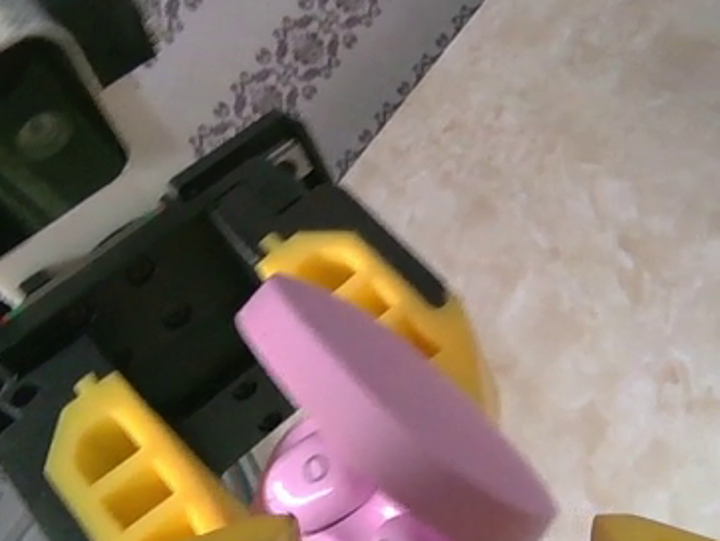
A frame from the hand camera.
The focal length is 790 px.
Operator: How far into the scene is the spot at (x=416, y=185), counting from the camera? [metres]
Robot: Somewhere near 0.64 metres.
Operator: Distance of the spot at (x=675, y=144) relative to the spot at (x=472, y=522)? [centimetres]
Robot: They're about 45 centimetres apart.
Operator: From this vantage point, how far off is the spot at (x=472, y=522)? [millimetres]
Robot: 94 millimetres or so.
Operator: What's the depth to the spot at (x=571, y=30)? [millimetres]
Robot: About 588 millimetres from the camera.
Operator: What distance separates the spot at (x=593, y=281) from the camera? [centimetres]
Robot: Depth: 48 centimetres.
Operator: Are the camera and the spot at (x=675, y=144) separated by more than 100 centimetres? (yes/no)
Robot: no
